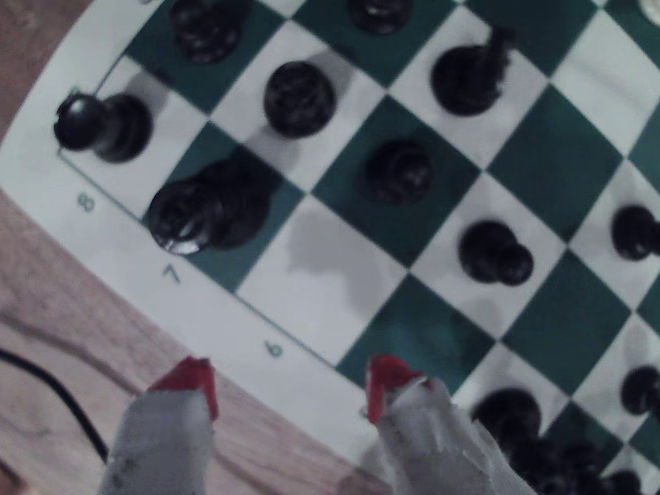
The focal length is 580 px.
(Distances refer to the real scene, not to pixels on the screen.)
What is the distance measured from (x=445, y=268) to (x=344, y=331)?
3.5 centimetres

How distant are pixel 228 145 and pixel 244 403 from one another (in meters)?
0.080

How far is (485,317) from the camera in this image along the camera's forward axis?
169mm

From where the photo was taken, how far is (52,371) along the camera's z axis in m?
0.174

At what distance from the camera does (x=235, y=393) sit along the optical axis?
17.4cm

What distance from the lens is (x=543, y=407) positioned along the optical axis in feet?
0.566

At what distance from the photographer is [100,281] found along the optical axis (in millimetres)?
170

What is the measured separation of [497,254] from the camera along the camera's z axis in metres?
0.142

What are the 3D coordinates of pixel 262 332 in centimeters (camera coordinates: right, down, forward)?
(-2.0, 2.5, 17.0)

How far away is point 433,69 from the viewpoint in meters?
0.159

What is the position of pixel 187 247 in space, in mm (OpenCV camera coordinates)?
(-29, 0, 113)

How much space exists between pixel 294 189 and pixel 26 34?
112mm

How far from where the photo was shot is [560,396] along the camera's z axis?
172 millimetres

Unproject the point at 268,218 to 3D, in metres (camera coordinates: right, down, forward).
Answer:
(-0.018, -0.008, 0.166)

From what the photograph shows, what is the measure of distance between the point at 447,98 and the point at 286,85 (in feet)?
0.167

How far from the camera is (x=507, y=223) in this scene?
0.542ft

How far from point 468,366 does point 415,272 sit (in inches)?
1.36

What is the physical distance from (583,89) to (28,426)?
0.748 feet
